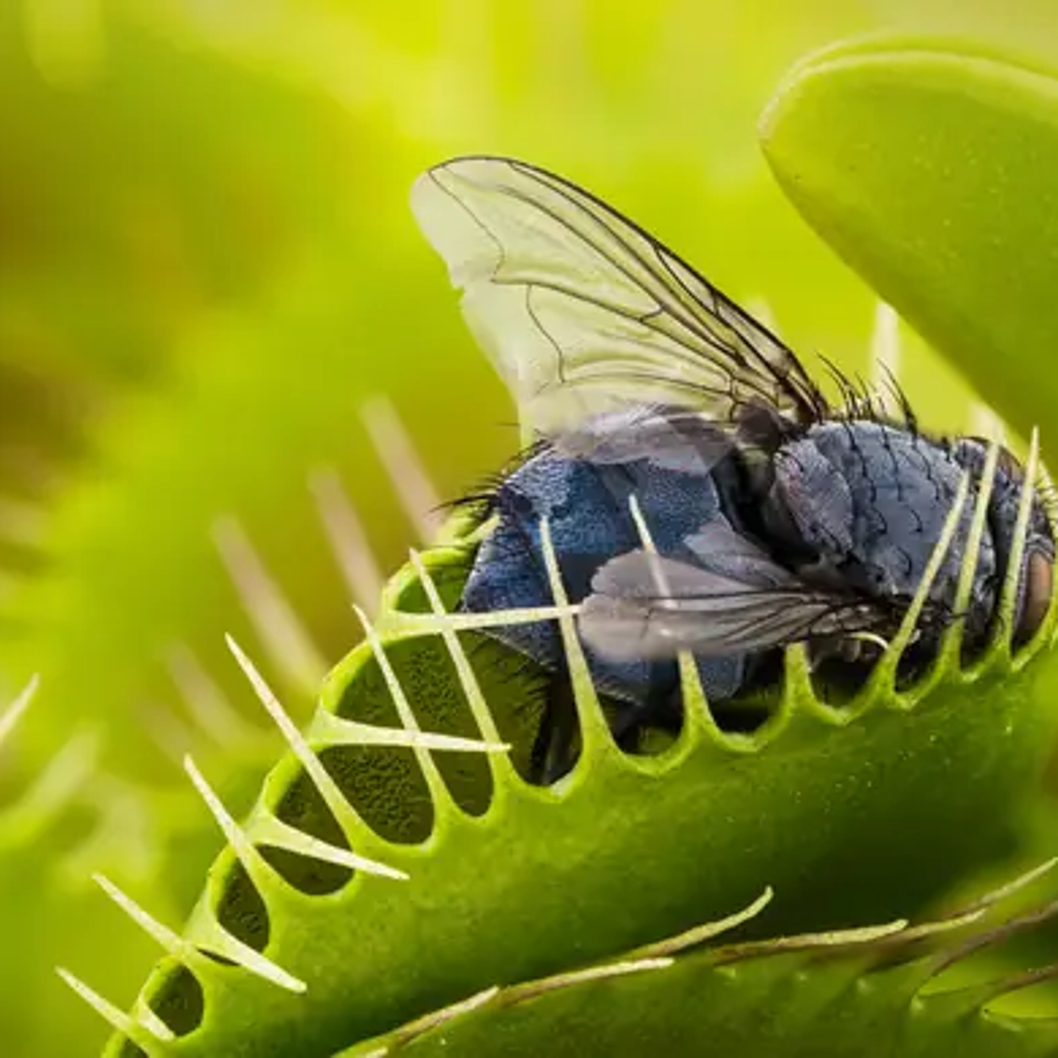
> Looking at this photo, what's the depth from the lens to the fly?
59 mm
